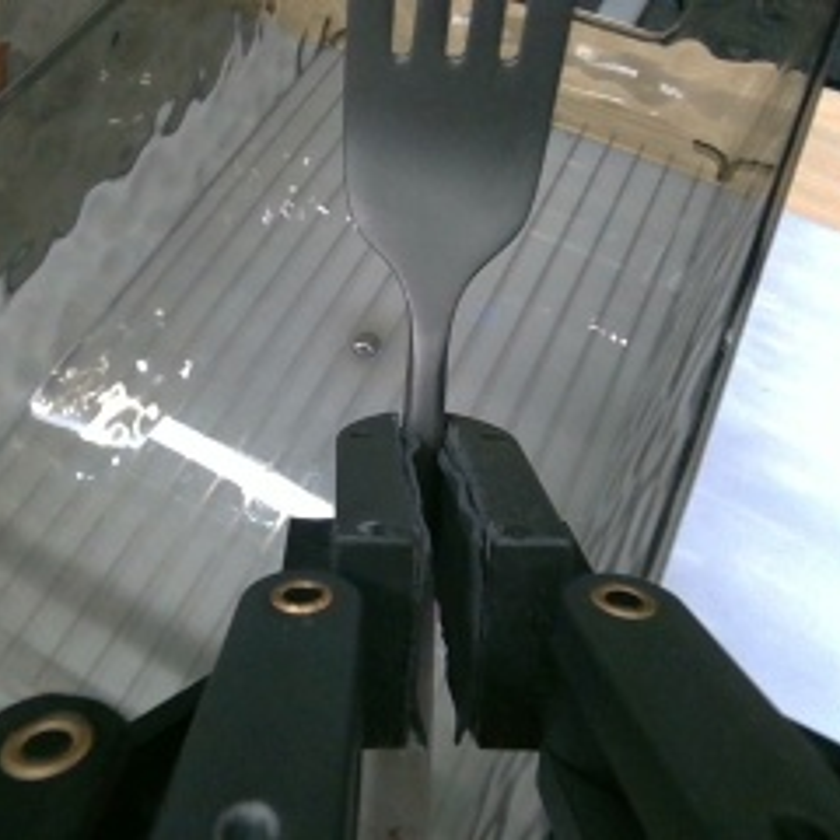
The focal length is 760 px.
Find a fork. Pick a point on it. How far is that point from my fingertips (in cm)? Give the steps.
Where the fingertips would meet: at (402, 464), depth ≈ 11.2 cm
Fork: at (449, 113), depth ≈ 8.0 cm
Forward = object depth - fingertip depth = 8.0 - 11.2 = -3.2 cm
Right of the fingertips ≈ 0.2 cm
Down from the fingertips ≈ -3.9 cm
Distance = sqrt(forward^2 + right^2 + down^2) = sqrt((-3.2)^2 + 0.2^2 + (-3.9)^2) = 5.0 cm
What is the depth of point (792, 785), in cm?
4.9
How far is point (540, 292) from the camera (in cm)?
22.9
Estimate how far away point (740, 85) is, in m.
0.24
